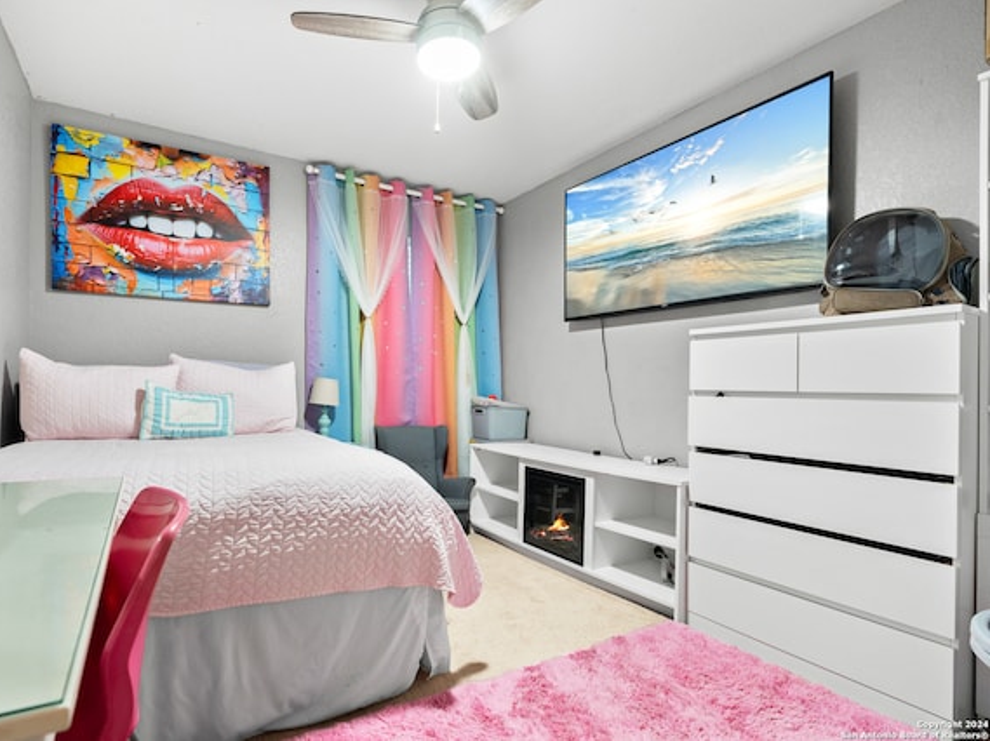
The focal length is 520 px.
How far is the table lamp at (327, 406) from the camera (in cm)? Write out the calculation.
Edge pixels: (330, 377), (318, 433)
Real size ≈ 35.8 cm
Size in pixels = sqrt((330 - 318)^2 + (433 - 377)^2) = 57 px
Distance = focal length * real size / size in pixels = 520 * 35.8 / 57 = 326.6 cm
